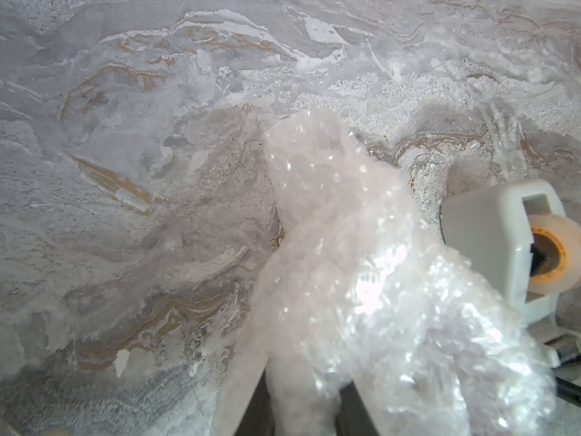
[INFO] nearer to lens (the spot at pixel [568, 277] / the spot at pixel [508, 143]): the spot at pixel [568, 277]
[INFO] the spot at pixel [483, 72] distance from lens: 8.7 in
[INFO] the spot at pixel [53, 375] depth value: 5.1 in
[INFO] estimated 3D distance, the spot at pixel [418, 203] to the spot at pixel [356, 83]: 4.0 in
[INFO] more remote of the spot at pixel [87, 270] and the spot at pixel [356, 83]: the spot at pixel [356, 83]
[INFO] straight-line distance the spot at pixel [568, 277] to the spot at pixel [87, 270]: 11.0 in
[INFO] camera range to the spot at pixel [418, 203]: 7.3 in
